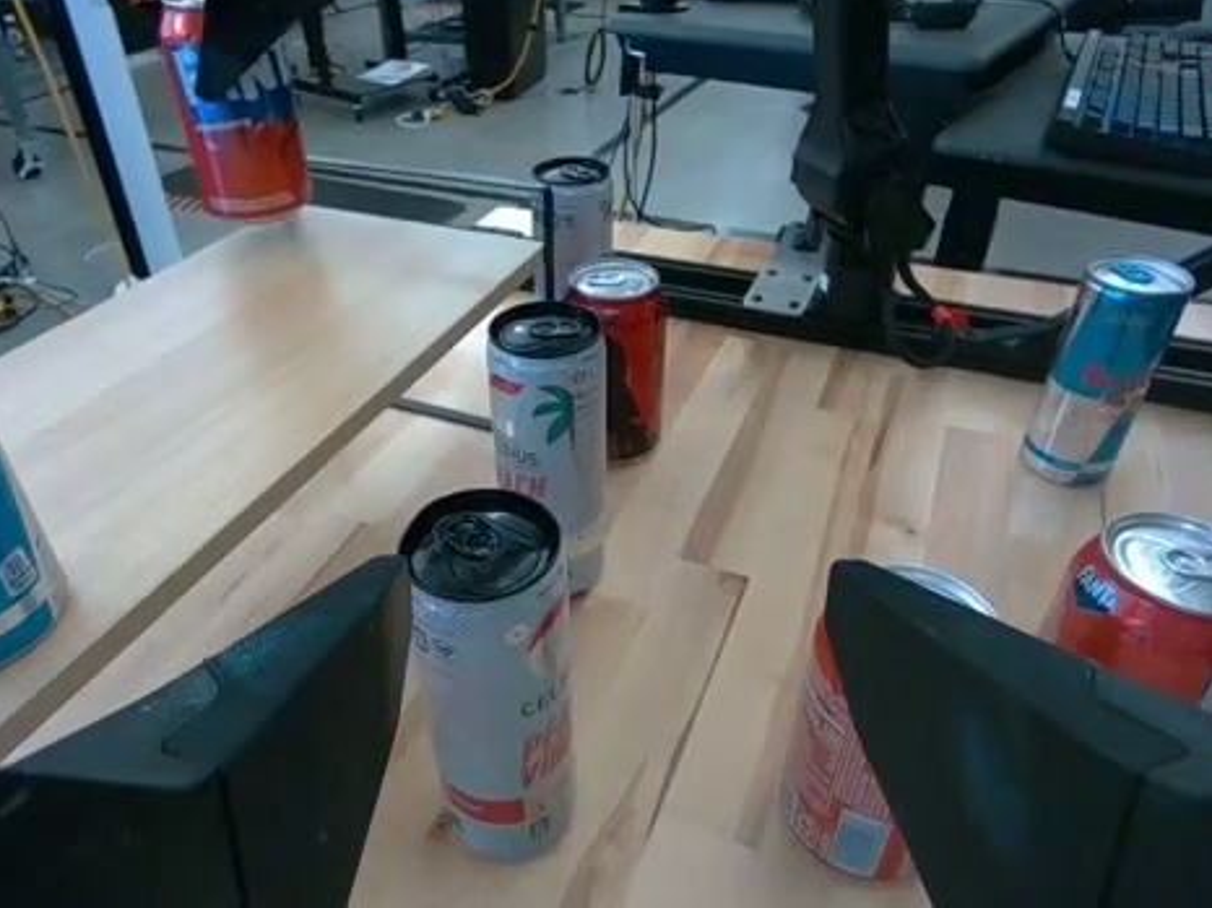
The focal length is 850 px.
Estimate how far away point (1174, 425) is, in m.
0.58
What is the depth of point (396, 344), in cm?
41.0
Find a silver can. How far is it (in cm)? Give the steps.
Pixel: (544, 334)
Endpoints: (495, 447), (604, 447)
Size in pixels = 604 - 495 = 109 px
Real size ≈ 5.4 cm
Depth = focal length · real size / size in pixels = 850 · 5.4 / 109 = 42.1 cm
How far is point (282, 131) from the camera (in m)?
0.49
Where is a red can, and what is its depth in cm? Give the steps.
Pixel: (243, 131)
Endpoints: (183, 119), (290, 88)
Size in pixels = √((290 - 183)² + (119 - 88)²) = 111 px
Real size ≈ 6.2 cm
Depth = focal length · real size / size in pixels = 850 · 6.2 / 111 = 47.5 cm
